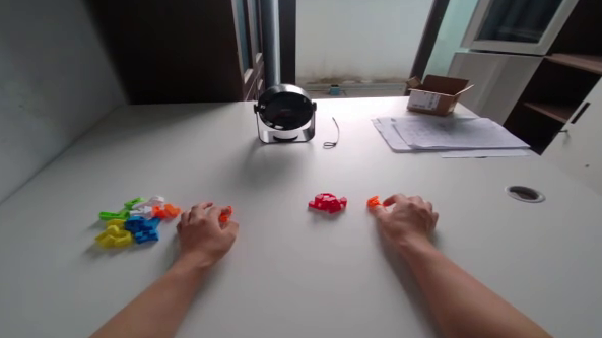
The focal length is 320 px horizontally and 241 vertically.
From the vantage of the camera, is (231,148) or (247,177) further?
(231,148)

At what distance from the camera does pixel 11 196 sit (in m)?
0.622

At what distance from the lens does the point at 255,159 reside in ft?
2.569

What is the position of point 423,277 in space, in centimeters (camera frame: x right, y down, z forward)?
(16.4, 19.4, 42.6)

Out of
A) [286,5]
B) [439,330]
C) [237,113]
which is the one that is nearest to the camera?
[439,330]

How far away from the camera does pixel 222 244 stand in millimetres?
459

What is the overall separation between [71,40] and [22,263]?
809 millimetres

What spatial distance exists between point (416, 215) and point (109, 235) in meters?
0.508

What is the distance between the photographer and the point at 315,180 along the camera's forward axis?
2.283ft

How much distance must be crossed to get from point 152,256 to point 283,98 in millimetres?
548

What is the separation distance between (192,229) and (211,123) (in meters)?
0.586

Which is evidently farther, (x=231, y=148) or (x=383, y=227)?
(x=231, y=148)

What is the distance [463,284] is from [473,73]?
1.983 m

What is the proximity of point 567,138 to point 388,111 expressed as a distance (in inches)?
48.03

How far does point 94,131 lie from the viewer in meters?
0.912

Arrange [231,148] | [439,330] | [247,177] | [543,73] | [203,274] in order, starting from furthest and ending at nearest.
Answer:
1. [543,73]
2. [231,148]
3. [247,177]
4. [203,274]
5. [439,330]

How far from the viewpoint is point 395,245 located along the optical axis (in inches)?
19.11

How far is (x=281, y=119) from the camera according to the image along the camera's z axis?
78.1cm

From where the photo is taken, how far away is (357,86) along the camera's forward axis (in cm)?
318.0

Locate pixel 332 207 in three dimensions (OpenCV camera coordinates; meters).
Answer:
(0.058, 0.097, 0.595)

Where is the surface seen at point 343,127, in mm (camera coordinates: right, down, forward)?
(120, -156, 933)

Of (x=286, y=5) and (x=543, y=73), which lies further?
(x=543, y=73)

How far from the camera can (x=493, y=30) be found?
1.882m
